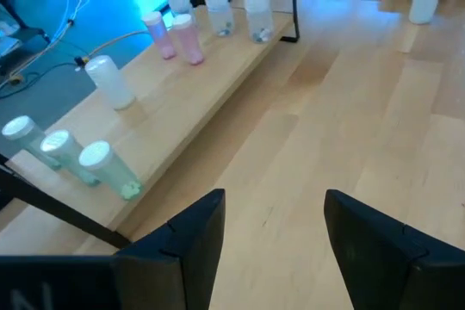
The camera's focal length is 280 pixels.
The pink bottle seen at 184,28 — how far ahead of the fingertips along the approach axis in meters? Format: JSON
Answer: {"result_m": 0.29}
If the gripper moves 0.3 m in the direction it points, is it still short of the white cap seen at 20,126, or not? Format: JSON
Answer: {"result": false}
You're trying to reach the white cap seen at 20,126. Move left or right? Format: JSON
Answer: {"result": "left"}
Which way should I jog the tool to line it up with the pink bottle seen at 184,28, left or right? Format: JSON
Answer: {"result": "left"}
